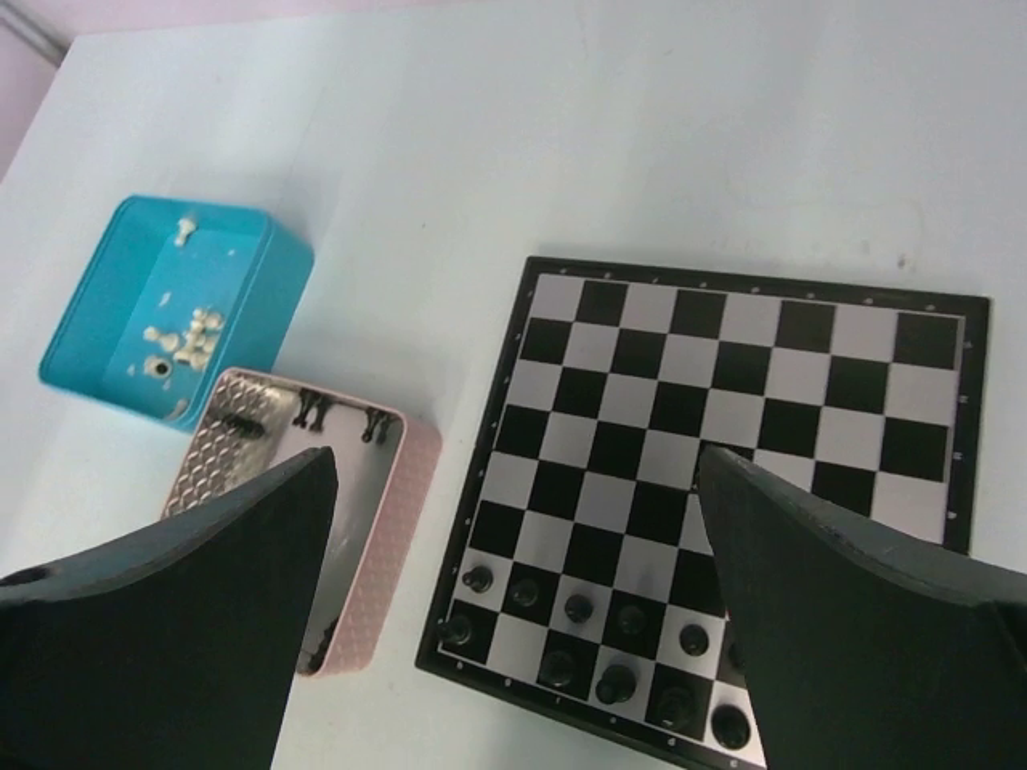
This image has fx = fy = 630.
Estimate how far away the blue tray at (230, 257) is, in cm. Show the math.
Physical span: about 19.2 cm
Edge pixels: (137, 411), (220, 206)
Apparent span = sqrt((220 - 137)^2 + (411 - 206)^2) = 221 px
Depth = focal length * physical span / apparent span = 630 * 19.2 / 221 = 54.7 cm
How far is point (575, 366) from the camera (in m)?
0.40
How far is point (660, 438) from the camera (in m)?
0.37
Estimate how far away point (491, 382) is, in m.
0.44
